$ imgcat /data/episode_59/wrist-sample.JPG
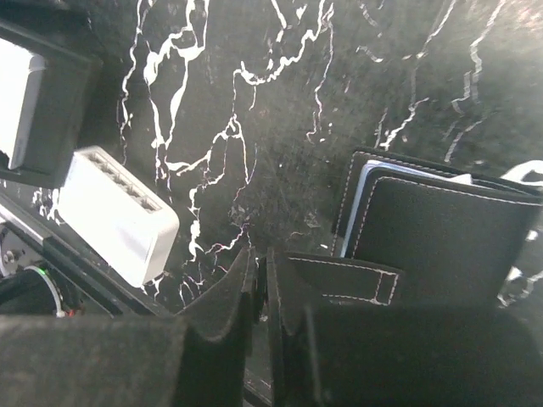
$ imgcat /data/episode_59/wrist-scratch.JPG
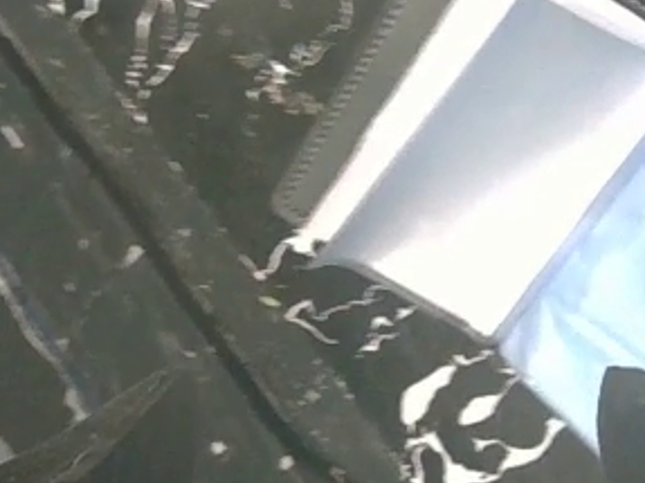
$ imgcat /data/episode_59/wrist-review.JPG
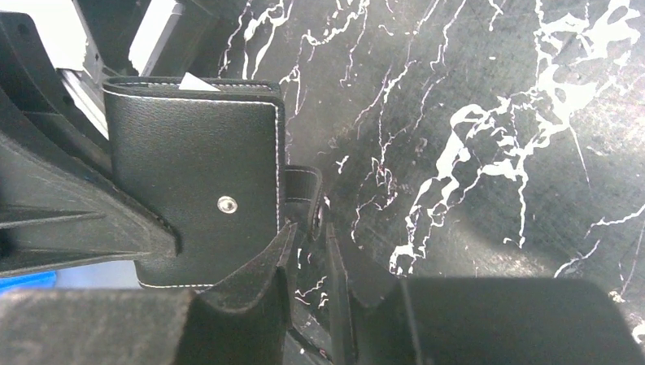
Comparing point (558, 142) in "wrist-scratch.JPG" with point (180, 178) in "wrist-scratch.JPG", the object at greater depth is point (180, 178) in "wrist-scratch.JPG".
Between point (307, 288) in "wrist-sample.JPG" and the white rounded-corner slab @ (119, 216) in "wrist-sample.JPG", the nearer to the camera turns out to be point (307, 288) in "wrist-sample.JPG".
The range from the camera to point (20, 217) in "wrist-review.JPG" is fourteen centimetres.
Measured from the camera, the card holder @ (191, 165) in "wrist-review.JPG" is fifteen centimetres away.
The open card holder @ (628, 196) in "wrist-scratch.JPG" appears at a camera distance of twenty-four centimetres.
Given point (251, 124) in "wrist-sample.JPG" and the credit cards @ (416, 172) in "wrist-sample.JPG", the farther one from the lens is point (251, 124) in "wrist-sample.JPG".
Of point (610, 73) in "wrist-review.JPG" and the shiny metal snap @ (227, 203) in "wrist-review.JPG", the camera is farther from point (610, 73) in "wrist-review.JPG".
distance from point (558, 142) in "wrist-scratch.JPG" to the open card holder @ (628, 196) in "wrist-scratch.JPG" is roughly two centimetres
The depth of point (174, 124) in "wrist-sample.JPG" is twenty-four centimetres.
